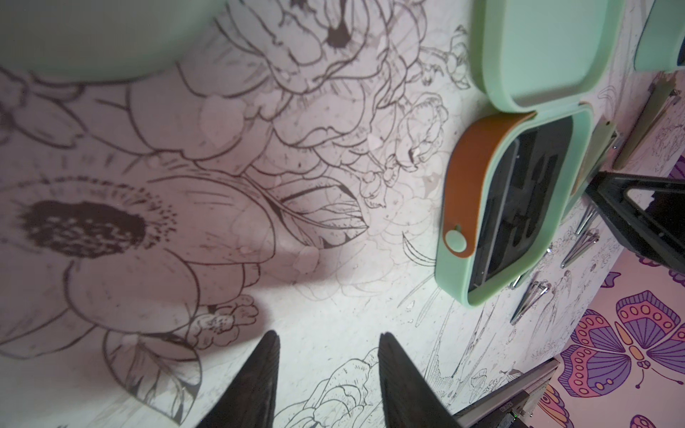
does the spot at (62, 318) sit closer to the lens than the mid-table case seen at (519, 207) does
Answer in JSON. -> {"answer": true}
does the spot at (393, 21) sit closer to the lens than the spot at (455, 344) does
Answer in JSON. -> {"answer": true}
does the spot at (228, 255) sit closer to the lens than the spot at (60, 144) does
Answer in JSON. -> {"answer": false}
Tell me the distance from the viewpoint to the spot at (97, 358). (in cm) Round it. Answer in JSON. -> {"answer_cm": 7}
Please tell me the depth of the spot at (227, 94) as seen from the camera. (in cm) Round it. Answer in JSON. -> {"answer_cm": 7}
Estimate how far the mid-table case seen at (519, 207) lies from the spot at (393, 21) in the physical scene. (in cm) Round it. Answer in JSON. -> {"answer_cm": 13}
